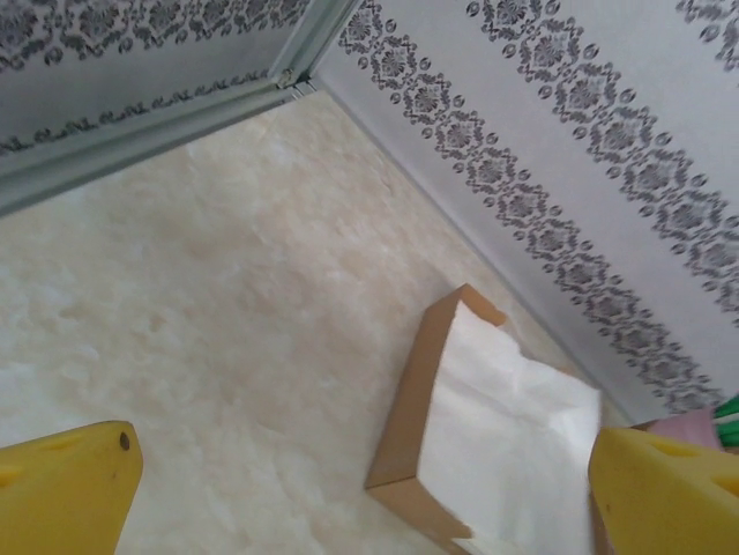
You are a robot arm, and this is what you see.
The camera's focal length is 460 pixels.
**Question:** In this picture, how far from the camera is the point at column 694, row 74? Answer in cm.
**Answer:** 43.6 cm.

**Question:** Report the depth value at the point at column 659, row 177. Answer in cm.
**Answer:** 49.3 cm.

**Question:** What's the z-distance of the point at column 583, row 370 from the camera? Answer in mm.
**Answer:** 652 mm.

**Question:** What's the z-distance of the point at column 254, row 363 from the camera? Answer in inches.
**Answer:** 13.0 in.

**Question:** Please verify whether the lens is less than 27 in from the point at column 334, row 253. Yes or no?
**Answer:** Yes.

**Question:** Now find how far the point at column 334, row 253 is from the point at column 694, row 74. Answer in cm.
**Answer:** 39.0 cm.

